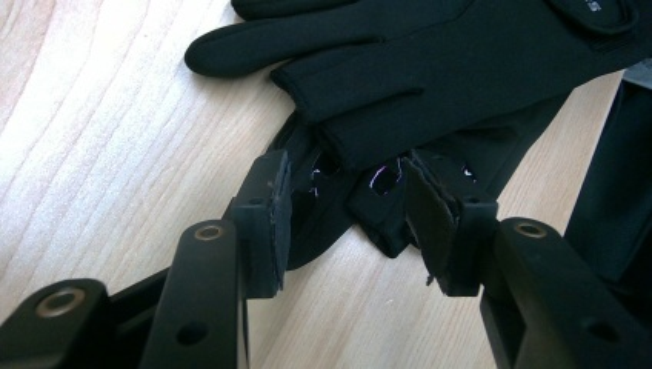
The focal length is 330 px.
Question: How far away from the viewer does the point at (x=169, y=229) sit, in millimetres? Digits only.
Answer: 131

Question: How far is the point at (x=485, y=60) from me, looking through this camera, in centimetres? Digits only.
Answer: 14

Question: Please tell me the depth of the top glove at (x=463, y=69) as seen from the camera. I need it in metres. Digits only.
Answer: 0.14

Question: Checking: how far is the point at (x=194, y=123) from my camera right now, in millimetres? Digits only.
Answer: 138

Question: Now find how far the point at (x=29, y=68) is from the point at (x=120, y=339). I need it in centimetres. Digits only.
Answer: 12

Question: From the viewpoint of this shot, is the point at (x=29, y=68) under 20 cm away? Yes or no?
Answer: Yes.

